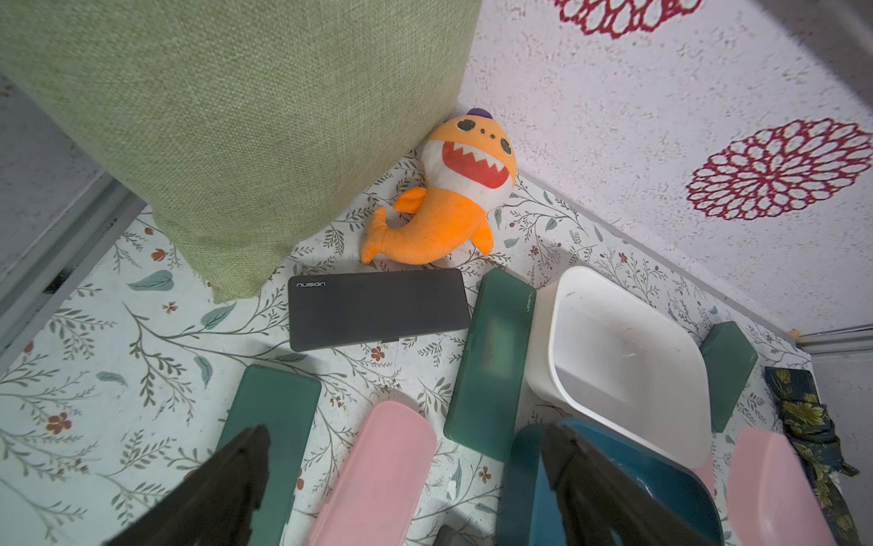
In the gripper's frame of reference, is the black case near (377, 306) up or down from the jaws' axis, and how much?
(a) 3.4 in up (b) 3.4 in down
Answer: b
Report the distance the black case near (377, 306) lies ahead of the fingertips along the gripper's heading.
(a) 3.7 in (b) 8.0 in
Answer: b
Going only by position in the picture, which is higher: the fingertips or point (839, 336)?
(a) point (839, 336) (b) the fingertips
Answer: a
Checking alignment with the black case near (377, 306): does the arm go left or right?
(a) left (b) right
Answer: a
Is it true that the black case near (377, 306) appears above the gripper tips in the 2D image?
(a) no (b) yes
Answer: b
